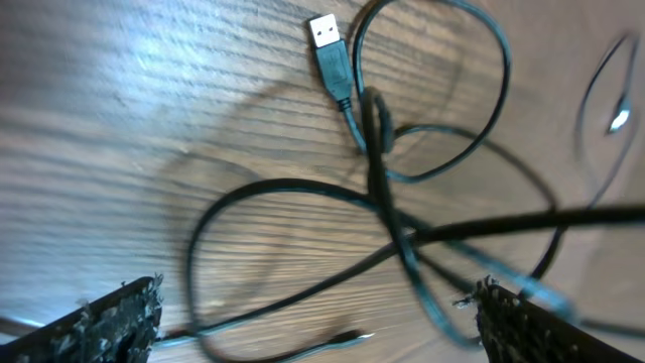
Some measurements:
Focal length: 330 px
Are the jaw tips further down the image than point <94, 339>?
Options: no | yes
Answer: no
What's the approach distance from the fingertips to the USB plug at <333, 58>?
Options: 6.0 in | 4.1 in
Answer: 4.1 in
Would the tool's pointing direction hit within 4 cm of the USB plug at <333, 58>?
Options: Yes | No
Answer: No
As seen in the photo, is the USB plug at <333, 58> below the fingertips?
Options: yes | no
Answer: no
